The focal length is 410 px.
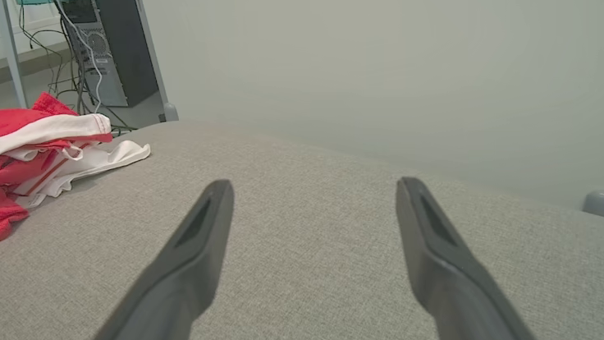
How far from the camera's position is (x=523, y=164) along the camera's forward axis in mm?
638

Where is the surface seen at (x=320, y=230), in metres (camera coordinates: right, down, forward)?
(0.016, 0.052, 0.354)

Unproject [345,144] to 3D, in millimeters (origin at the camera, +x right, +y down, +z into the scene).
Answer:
(87, -53, 811)

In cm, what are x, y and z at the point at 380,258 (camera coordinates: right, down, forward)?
(6.1, 6.8, 31.6)

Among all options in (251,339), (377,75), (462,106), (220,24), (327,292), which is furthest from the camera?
(220,24)

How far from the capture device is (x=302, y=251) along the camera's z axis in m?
0.33

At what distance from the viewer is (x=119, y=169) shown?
1.625 ft

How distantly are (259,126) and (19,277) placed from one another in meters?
0.63

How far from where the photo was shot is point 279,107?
869 mm

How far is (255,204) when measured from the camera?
1.295ft

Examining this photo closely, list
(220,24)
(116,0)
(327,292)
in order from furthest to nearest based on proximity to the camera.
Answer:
(116,0), (220,24), (327,292)

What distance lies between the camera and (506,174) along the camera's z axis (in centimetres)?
66.2

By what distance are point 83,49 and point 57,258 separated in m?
1.59

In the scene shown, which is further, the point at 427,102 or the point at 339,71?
the point at 339,71

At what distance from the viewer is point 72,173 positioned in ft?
1.54

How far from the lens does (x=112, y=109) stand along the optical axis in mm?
1771

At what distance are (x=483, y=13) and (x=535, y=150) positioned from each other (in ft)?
0.74

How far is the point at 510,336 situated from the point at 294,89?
2.569 ft

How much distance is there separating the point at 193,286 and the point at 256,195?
33.3cm

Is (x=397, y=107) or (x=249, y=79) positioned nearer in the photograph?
(x=397, y=107)

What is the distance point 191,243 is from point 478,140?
2.164ft

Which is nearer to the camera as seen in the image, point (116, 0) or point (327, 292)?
point (327, 292)

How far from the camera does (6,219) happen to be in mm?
394
